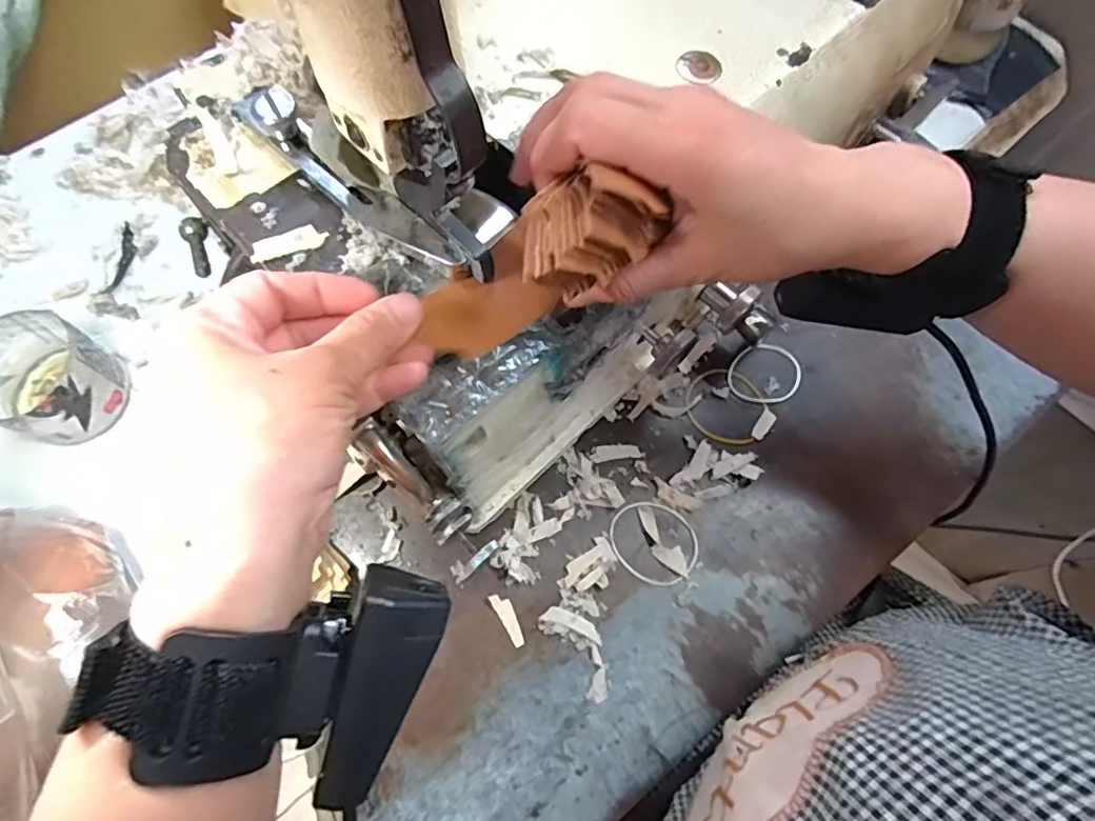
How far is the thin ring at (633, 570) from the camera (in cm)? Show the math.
Opposite edges: (608, 541), (699, 541)
Real span ~ 5.7 cm
Apparent span = 699 - 608 = 91 px
Focal length ~ 590 px
Distance from the camera = focal length * real span / apparent span = 590 * 5.7 / 91 = 37.0 cm
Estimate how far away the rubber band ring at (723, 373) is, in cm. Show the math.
Opposite edges: (685, 410), (768, 409)
Real span ~ 5.6 cm
Apparent span = sqrt((768 - 685)**2 + (410 - 409)**2) = 83 px
Distance from the camera = focal length * real span / apparent span = 590 * 5.6 / 83 = 39.8 cm
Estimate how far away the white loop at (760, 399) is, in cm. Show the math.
Opposite edges: (726, 373), (802, 373)
Real span ~ 5.3 cm
Apparent span = 802 - 726 = 76 px
Distance from the camera = focal length * real span / apparent span = 590 * 5.3 / 76 = 41.1 cm
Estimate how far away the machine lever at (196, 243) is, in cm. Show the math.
Opposite edges: (193, 216), (198, 277)
Real span ~ 3.2 cm
Apparent span = sqrt((198 - 193)**2 + (277 - 216)**2) = 61 px
Distance from the camera = focal length * real span / apparent span = 590 * 3.2 / 61 = 31.0 cm
